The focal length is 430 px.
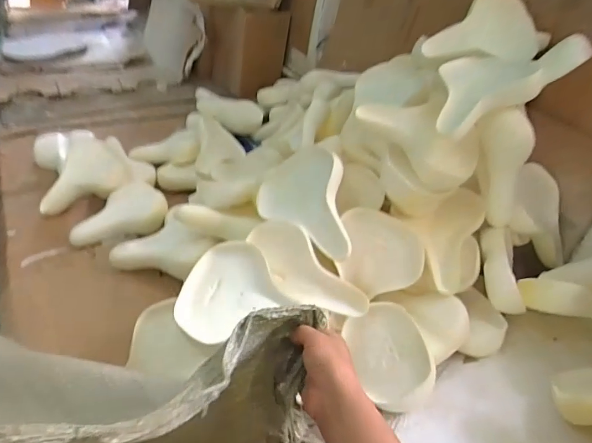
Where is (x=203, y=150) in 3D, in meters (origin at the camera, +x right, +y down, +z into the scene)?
(-0.274, -0.210, 1.275)

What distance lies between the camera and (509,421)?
72.8cm

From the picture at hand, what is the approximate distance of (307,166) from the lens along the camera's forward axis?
825mm

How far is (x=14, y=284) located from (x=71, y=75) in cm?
113.4

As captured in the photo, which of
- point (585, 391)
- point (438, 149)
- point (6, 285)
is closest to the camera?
point (585, 391)

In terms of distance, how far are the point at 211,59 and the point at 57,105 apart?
2.105 ft

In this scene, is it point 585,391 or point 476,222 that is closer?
point 585,391

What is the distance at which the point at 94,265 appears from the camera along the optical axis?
1035mm

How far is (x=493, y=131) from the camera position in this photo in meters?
0.87

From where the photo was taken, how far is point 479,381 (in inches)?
31.13

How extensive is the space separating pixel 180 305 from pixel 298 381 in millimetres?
315

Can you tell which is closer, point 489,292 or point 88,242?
point 489,292

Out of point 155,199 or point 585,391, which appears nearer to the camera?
point 585,391

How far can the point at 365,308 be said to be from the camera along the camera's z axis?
2.501 feet

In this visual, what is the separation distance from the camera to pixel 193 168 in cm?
132.0

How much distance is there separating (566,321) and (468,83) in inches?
19.50

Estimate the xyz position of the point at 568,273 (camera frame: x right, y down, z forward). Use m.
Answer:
(0.523, 0.100, 0.831)

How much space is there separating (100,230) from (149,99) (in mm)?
849

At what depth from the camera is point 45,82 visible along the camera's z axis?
1.71 meters

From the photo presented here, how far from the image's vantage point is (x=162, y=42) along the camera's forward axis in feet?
6.63

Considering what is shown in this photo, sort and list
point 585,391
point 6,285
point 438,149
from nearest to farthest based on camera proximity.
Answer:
point 585,391, point 438,149, point 6,285

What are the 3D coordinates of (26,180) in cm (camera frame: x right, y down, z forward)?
(-80.6, -12.2, 127.8)

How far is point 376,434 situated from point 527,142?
26.59 inches
